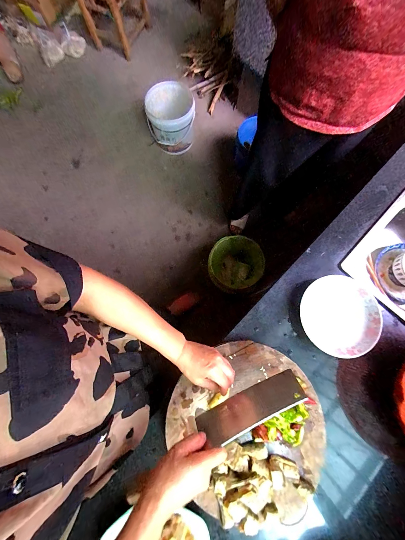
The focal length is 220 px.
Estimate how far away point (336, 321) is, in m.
0.480
